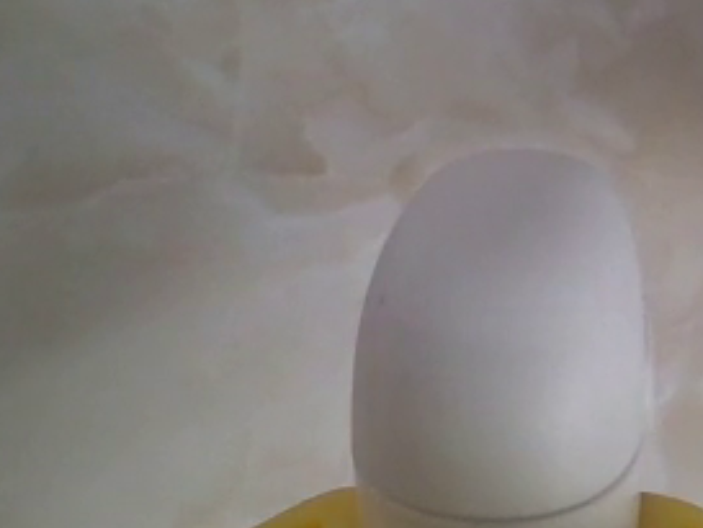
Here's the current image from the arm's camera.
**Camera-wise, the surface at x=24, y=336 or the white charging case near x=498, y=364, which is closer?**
Should be the white charging case near x=498, y=364.

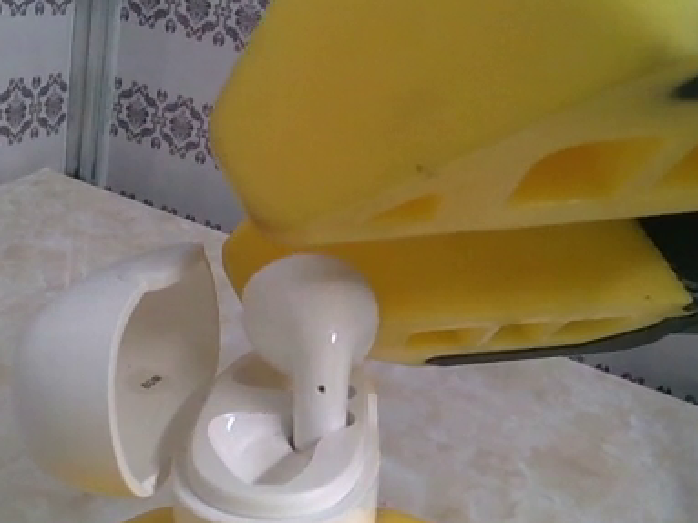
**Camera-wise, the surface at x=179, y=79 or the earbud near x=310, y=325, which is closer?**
Should be the earbud near x=310, y=325.

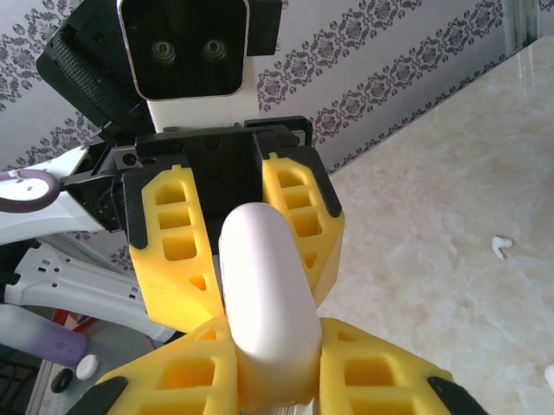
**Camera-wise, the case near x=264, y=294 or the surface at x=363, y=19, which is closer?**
Should be the case near x=264, y=294.

